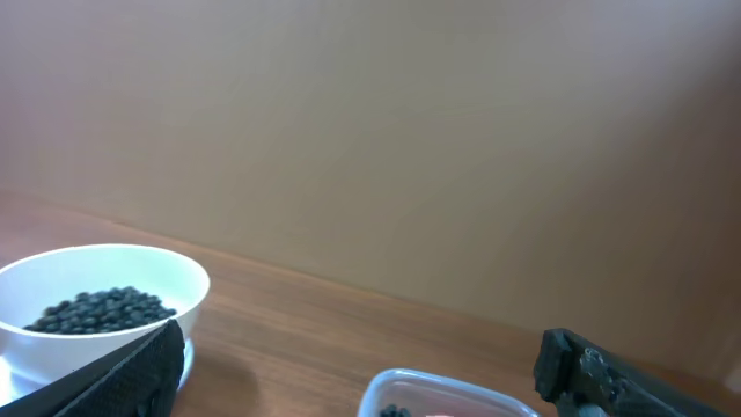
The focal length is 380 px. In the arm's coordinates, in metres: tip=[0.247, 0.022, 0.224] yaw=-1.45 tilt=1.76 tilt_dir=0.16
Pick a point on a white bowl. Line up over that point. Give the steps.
White bowl: at (42, 279)
Where the gripper would land: below the image
Gap right in the image ≈ -0.282 m
Gap up in the image ≈ 0.238 m
Image right, in the arm's axes = (cos(yaw), sin(yaw)) = (cos(-1.45), sin(-1.45)) = (0.121, -0.993)
Image up, in the arm's axes = (-sin(yaw), cos(yaw)) = (0.993, 0.121)
Move = gap right · image right + gap up · image up = -0.282 · (0.121, -0.993) + 0.238 · (0.993, 0.121) = (0.202, 0.309) m
Target = tip + move = (0.247, 0.022) + (0.202, 0.309) = (0.449, 0.331) m
Length of the move = √(0.202² + 0.309²) = 0.369 m
Lined up to begin with (within 0.02 m)? 0.369 ≥ 0.02, so no
